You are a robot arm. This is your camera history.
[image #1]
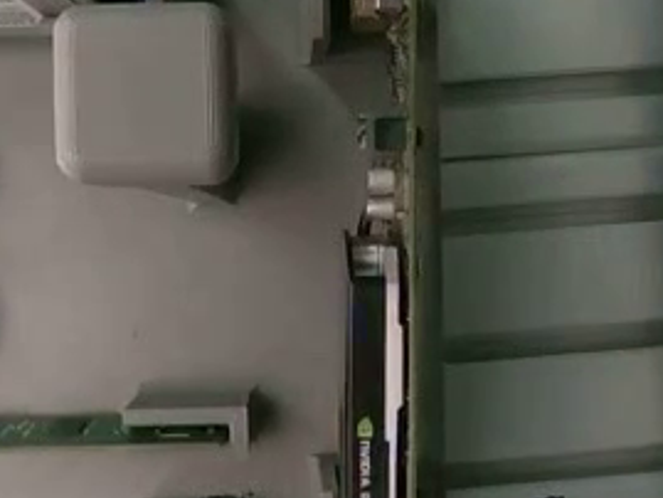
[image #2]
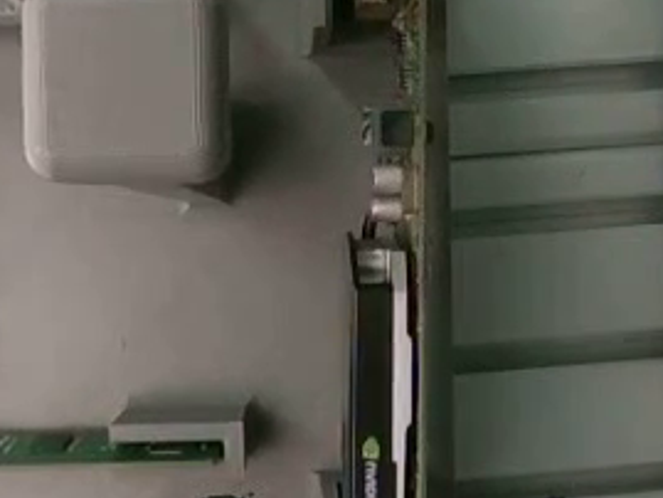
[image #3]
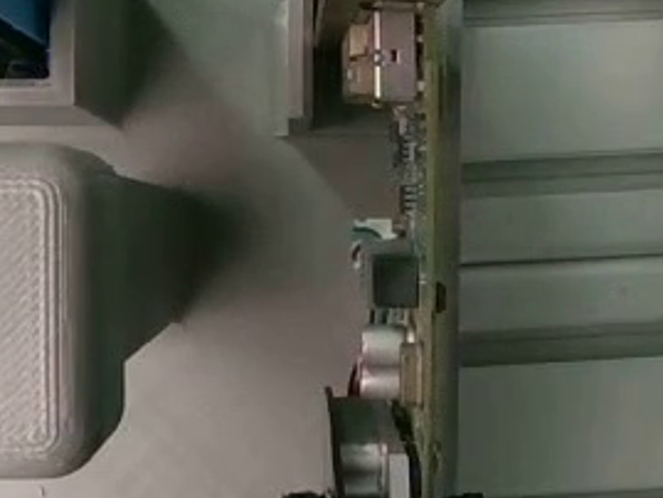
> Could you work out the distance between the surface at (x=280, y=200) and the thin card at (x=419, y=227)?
71 millimeters
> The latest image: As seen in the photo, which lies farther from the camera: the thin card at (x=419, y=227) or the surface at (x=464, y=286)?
The surface at (x=464, y=286)
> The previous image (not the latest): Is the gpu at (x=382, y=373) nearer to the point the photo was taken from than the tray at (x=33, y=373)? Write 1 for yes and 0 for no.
1
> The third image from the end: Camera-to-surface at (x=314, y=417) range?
299 millimeters
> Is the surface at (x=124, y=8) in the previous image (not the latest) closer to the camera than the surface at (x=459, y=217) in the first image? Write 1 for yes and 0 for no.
1
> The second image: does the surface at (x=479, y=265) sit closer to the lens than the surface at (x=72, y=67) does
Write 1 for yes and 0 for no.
0
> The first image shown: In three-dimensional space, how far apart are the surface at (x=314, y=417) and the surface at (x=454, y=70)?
116 millimeters
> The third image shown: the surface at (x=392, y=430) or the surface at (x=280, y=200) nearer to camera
The surface at (x=392, y=430)
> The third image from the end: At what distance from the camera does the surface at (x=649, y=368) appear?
305 millimeters
